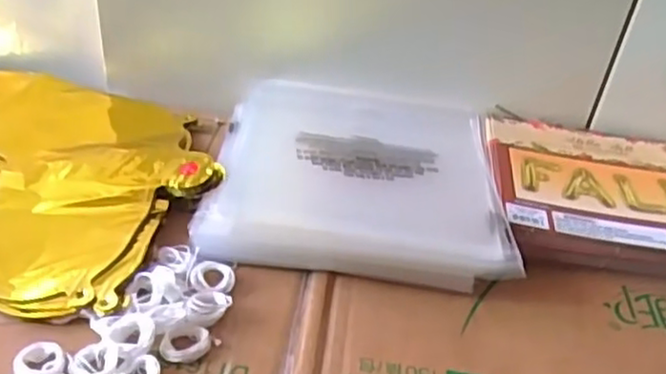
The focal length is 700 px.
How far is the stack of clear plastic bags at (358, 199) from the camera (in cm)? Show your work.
Edge pixels: (188, 228), (525, 273)
Actual size ≈ 27.9 cm
Apparent size = √((525 − 188)² + (273 − 228)²) = 340 px
Distance = focal length × actual size ÷ apparent size = 700 × 27.9 ÷ 340 = 57.4 cm
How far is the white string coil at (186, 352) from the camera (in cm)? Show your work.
Edge pixels: (159, 344), (211, 344)
Actual size ≈ 3.2 cm
Apparent size = 211 − 159 = 52 px
Distance = focal length × actual size ÷ apparent size = 700 × 3.2 ÷ 52 = 43.1 cm
